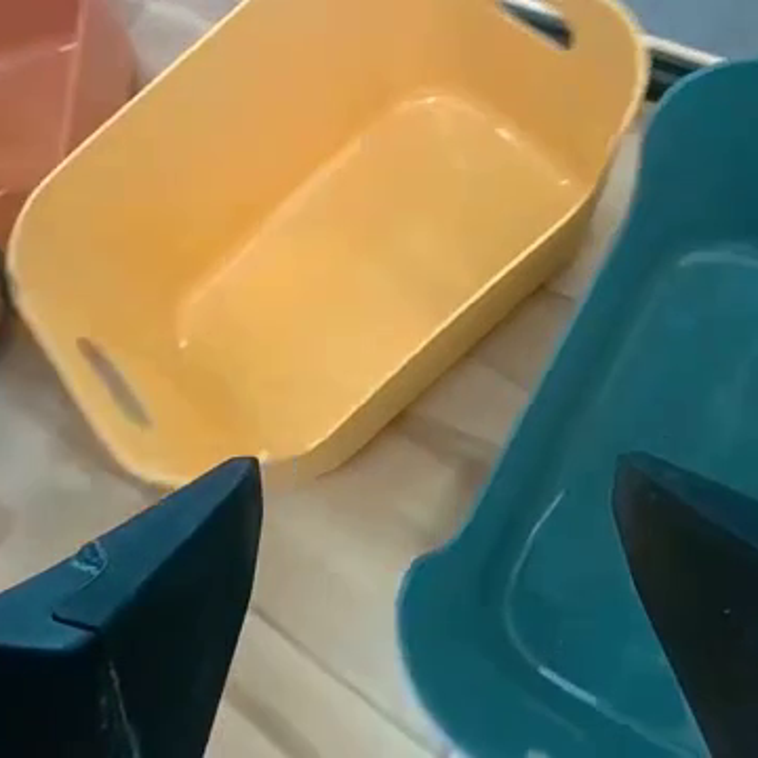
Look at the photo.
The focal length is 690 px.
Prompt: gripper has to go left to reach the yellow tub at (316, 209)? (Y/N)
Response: Y.

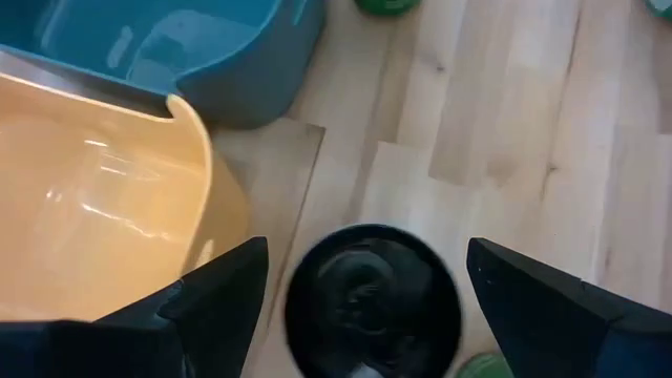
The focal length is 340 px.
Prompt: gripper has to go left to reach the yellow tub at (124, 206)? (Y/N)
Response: Y.

